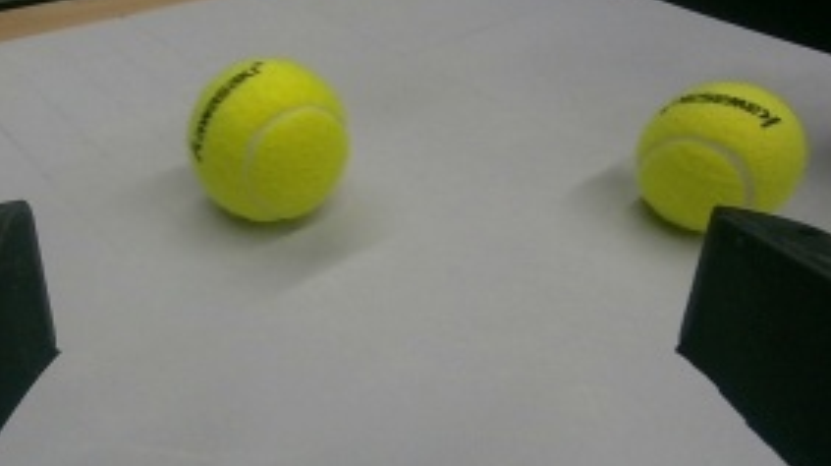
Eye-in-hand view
- the tennis ball at 269,140 grip opening: 6.2 cm.
